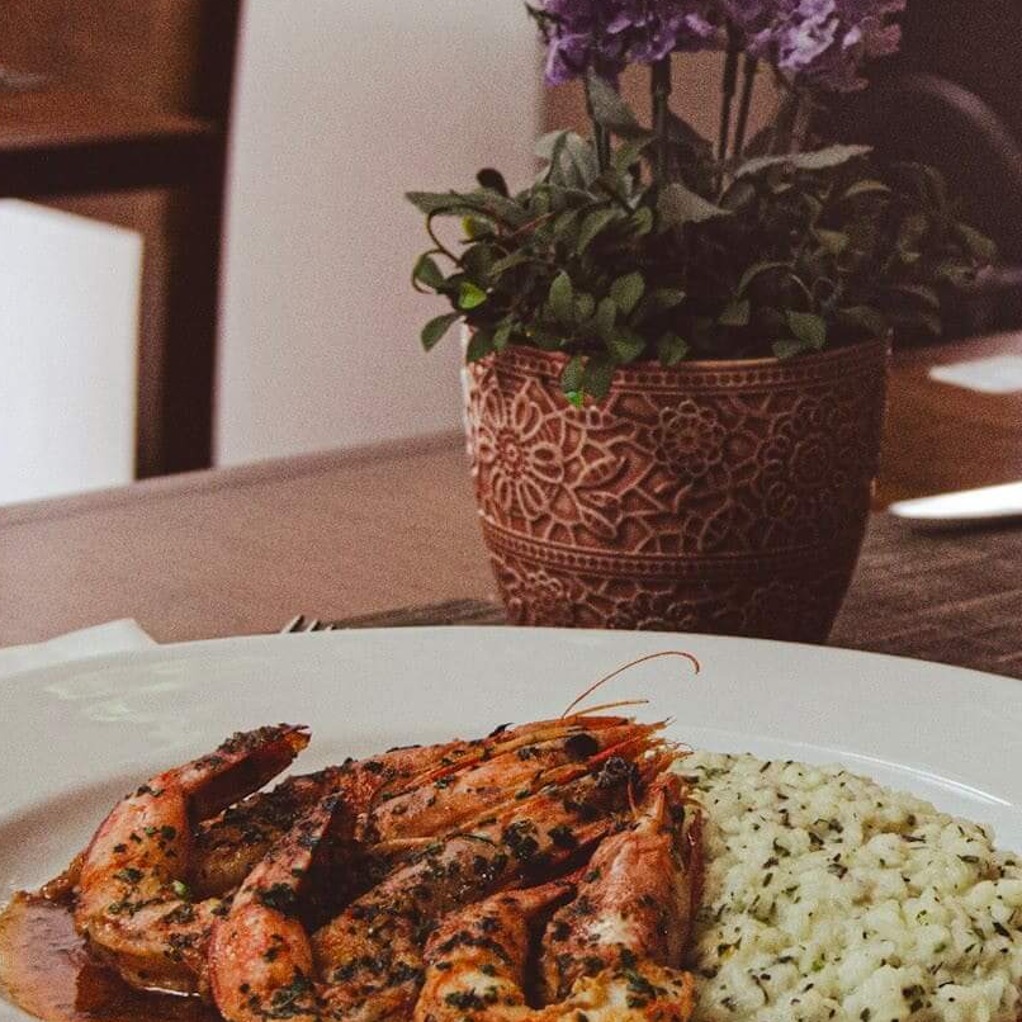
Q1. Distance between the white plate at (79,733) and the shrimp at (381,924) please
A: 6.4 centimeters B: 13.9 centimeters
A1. B

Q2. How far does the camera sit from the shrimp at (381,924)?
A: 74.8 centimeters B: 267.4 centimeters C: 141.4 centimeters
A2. A

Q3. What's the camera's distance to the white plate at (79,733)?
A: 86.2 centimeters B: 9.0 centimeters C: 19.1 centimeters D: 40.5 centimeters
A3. A

